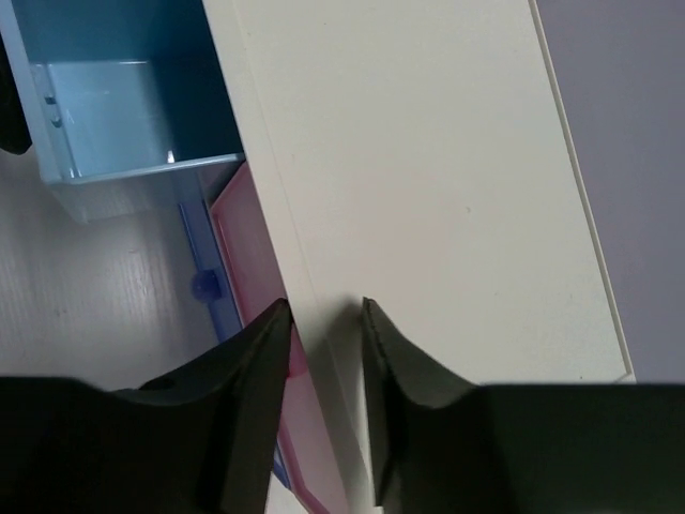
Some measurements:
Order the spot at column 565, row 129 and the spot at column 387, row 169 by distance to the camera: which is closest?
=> the spot at column 387, row 169
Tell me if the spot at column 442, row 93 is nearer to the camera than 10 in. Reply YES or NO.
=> YES
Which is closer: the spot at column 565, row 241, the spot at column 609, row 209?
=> the spot at column 565, row 241
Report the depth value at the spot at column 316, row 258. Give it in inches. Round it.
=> ~6 in
